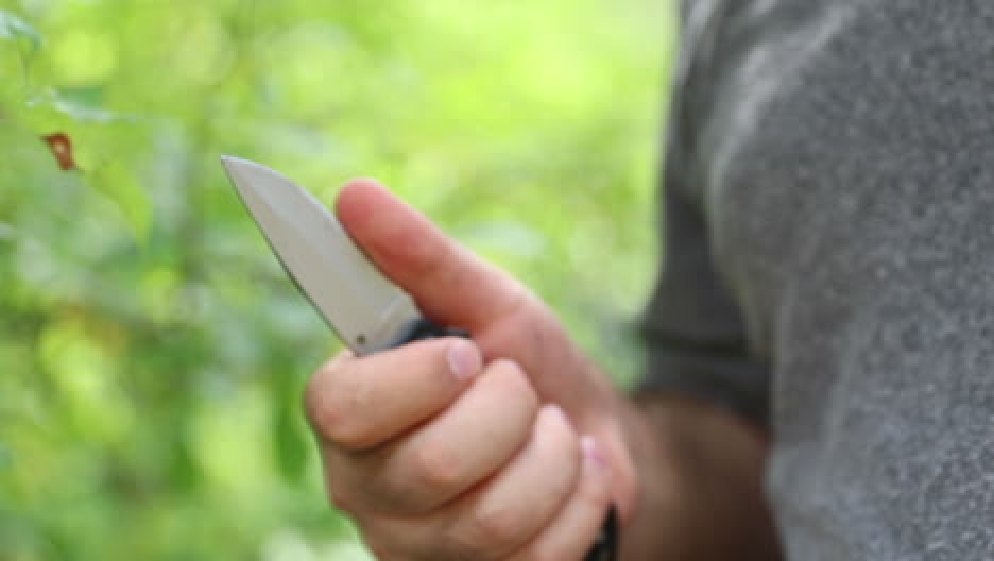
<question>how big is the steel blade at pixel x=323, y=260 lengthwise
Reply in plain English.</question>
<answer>The span of the steel blade at pixel x=323, y=260 along its longest direction is 7.0 cm.</answer>
